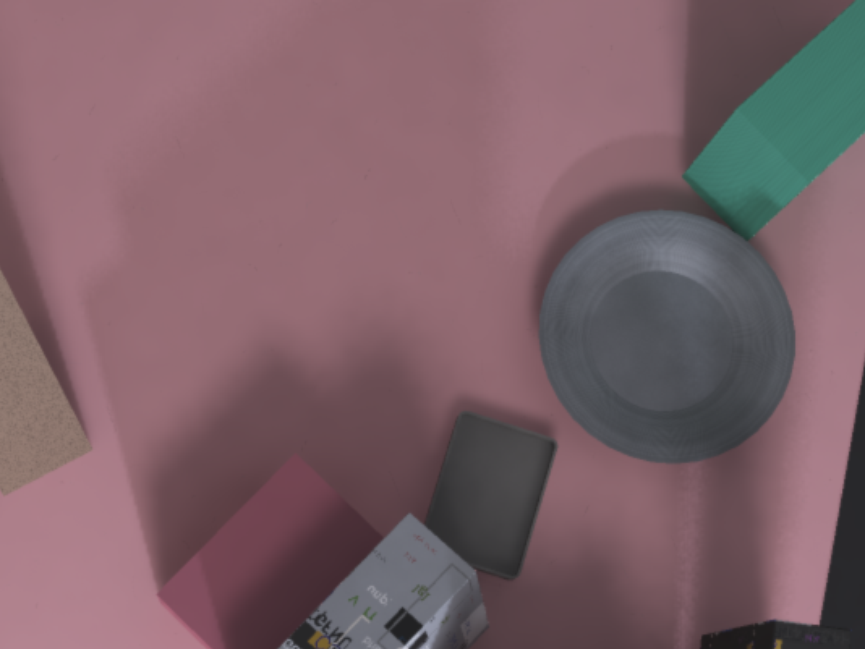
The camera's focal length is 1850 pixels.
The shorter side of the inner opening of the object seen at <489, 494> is 57 mm.
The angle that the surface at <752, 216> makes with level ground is 90°.
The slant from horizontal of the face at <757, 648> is 90°.
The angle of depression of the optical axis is 76°.
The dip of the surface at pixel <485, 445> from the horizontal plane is 0°.
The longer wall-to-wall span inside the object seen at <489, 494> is 82 mm.
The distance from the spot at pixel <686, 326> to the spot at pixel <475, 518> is 171 mm.
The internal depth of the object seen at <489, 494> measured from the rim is 9 mm.
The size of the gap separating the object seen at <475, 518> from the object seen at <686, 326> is 17 mm.
